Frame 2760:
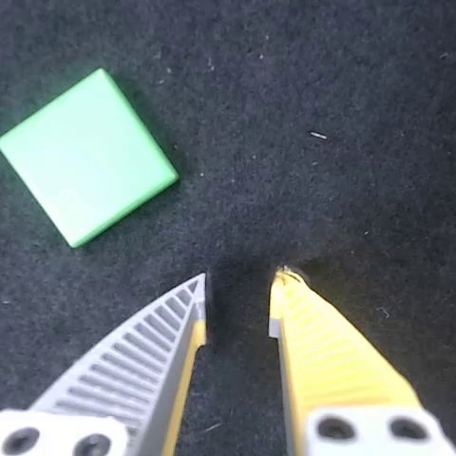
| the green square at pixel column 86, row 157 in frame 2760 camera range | 114 mm |
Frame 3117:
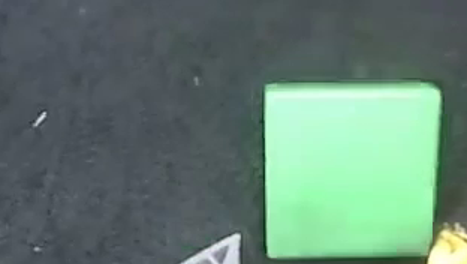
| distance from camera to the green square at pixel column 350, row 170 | 133 mm |
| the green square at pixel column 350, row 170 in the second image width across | 35 mm |
